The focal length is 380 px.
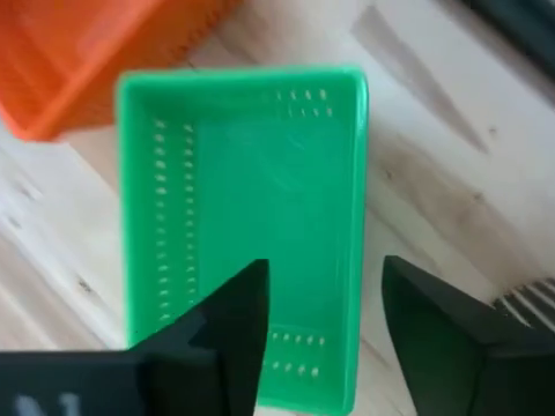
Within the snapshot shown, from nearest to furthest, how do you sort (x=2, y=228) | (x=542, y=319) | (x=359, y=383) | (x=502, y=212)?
(x=542, y=319) < (x=502, y=212) < (x=359, y=383) < (x=2, y=228)

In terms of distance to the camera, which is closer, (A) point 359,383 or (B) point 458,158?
(B) point 458,158

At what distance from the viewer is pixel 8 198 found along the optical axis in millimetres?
288

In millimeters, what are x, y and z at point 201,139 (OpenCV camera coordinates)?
(-45, -41, 225)

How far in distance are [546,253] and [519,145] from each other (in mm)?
61

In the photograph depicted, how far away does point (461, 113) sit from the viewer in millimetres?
204

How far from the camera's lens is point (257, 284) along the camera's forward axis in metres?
0.090

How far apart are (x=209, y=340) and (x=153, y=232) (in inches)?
5.69

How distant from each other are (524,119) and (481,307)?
169 millimetres

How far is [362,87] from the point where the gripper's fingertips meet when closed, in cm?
8.1

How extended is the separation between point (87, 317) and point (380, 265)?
218mm

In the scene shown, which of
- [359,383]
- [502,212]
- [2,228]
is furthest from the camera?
[2,228]

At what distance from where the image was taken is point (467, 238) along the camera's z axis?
0.210 metres

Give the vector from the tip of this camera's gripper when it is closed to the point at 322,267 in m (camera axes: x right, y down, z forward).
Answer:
(0.013, 0.016, 0.111)

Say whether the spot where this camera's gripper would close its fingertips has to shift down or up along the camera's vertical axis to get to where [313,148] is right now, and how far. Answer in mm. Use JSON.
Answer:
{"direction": "up", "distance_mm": 53}

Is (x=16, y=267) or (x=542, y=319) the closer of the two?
(x=542, y=319)

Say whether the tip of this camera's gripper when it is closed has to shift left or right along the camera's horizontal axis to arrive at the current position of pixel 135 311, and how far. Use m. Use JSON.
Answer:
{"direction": "left", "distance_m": 0.084}

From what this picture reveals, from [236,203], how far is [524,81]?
172mm

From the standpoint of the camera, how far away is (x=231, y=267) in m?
0.235

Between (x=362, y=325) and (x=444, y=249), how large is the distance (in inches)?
2.67

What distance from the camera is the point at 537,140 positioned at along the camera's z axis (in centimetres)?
19.6

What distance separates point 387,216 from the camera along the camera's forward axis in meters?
0.220

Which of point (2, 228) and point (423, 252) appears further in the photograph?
point (2, 228)

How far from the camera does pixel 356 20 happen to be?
213 millimetres

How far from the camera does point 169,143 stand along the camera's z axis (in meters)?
0.203

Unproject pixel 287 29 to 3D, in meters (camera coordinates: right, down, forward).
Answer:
(0.006, -0.106, 0.223)

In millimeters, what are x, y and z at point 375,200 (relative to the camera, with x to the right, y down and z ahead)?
(58, -4, 220)
